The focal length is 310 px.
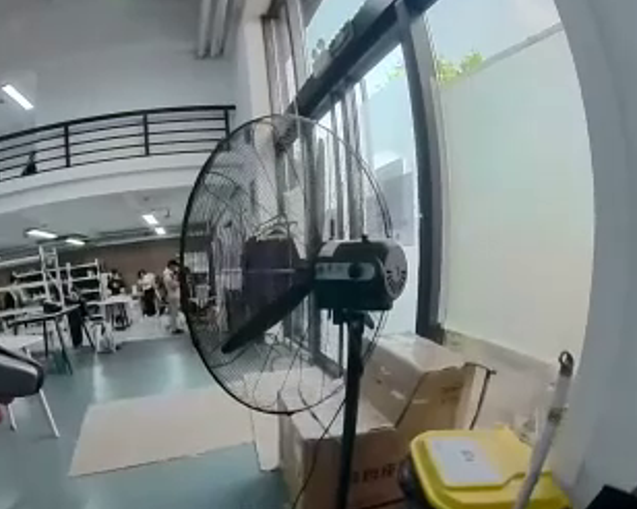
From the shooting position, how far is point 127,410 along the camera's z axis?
6.071ft

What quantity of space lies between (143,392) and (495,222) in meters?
2.721

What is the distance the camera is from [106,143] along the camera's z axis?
4.147m

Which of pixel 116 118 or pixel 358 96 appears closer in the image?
pixel 358 96

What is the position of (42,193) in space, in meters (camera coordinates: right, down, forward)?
(-3.868, -1.194, 3.617)

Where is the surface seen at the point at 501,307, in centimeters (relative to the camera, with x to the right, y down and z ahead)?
(78.4, 18.2, 131.2)

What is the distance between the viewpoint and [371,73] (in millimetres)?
2185

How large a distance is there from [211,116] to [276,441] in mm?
4723

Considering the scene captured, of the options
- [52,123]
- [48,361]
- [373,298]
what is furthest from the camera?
[52,123]

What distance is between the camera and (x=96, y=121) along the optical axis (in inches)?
159.89

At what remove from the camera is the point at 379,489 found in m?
1.047

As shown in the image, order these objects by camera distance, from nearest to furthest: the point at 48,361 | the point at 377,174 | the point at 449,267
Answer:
the point at 449,267 < the point at 377,174 < the point at 48,361

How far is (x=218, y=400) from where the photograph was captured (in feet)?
7.048

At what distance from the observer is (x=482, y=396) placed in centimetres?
111.7

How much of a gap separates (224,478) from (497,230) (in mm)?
1717

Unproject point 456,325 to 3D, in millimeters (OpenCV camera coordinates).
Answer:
(693, 320, 1549)

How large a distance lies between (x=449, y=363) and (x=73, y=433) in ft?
7.524

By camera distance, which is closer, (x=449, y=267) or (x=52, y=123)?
(x=449, y=267)

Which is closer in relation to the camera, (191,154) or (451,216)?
(451,216)

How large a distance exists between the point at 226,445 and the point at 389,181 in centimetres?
190.6

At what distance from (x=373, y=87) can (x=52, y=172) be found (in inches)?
171.54

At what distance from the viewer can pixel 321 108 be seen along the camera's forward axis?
9.408 feet

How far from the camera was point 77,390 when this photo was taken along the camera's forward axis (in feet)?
7.053
